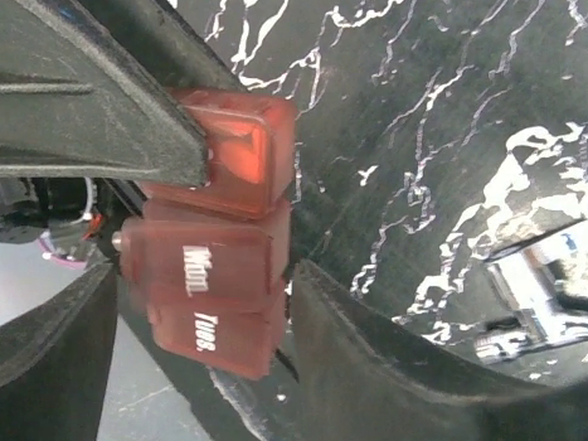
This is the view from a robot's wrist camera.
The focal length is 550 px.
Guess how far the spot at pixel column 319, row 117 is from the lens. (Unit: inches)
15.3in.
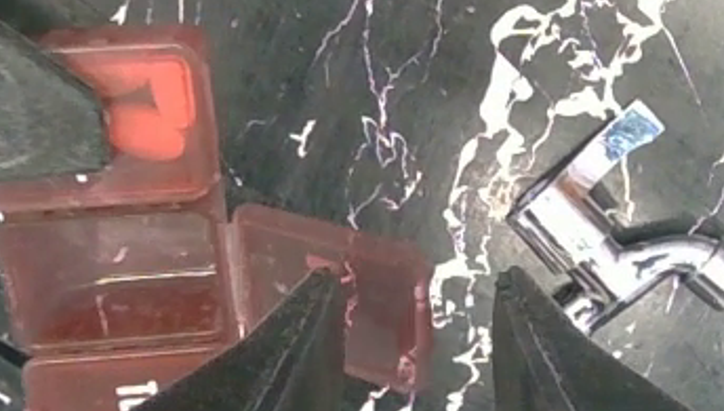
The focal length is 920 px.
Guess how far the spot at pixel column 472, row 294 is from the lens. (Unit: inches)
14.6in.
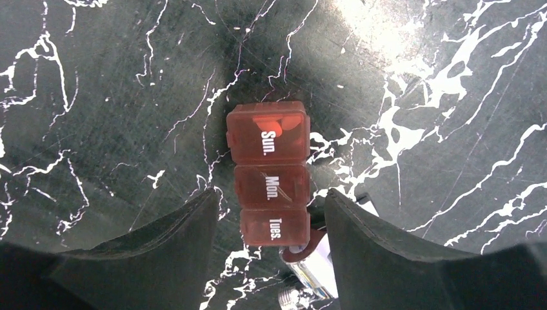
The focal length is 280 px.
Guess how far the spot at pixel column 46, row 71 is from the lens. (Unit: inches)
5.9in.
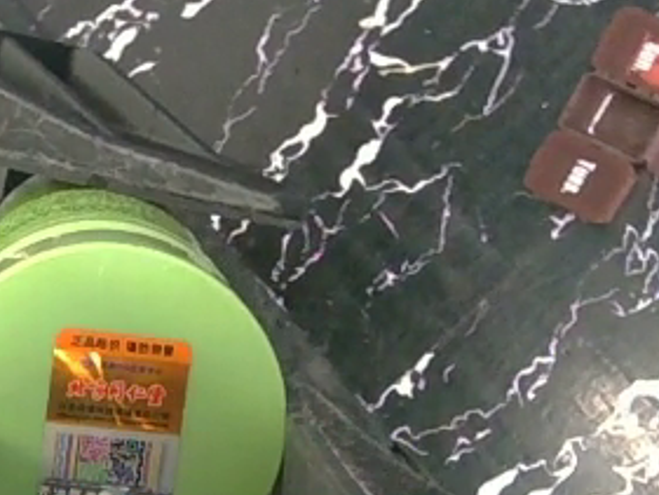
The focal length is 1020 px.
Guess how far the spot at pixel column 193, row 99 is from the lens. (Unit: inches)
22.8in.
